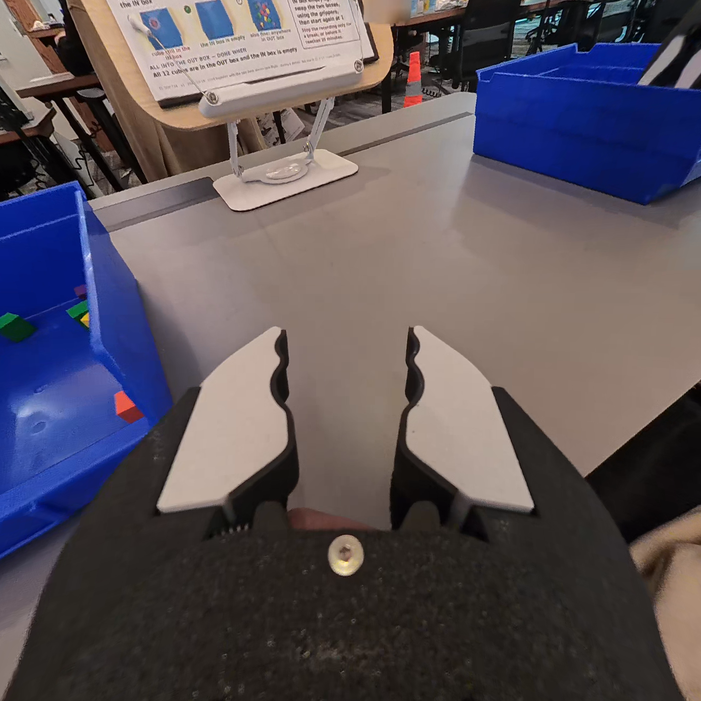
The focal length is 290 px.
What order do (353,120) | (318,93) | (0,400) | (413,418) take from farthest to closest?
(353,120)
(318,93)
(0,400)
(413,418)

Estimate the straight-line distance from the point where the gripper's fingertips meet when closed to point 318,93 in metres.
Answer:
0.398

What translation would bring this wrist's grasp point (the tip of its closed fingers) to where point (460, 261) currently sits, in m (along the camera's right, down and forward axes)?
(0.117, -0.084, 0.165)

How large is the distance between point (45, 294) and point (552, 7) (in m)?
3.958

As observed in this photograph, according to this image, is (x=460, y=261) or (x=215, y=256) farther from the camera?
(x=215, y=256)

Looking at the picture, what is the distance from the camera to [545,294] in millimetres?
264

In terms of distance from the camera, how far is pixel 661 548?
228mm

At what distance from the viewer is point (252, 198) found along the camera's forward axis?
18.17 inches

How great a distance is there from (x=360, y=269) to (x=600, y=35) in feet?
12.616

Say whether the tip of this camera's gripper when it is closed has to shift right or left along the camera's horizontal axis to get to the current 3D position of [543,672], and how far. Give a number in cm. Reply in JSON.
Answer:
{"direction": "right", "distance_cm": 2.6}

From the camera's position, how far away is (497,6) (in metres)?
2.098

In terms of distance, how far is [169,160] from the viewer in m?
1.359

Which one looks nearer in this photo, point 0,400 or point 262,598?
point 262,598

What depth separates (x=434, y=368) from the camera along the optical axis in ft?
0.323

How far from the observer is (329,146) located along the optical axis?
1.950ft

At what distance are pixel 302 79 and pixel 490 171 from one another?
287 mm

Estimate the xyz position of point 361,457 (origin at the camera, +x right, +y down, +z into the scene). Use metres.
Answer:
(0.007, 0.068, 0.188)

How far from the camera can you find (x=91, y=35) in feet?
3.493

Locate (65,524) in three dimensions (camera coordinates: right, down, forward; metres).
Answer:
(-0.175, 0.107, 0.181)

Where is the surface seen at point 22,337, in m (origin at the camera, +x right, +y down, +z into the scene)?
(-0.330, -0.013, 0.296)

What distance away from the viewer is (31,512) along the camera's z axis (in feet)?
0.472

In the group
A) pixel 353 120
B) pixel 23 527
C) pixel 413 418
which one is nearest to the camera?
pixel 413 418

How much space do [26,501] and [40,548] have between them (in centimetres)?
6.0

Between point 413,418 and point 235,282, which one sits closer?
point 413,418

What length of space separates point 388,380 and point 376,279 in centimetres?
12.5

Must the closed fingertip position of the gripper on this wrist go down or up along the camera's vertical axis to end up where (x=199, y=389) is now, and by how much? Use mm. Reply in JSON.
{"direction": "down", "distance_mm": 22}

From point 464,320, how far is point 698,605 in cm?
23.6
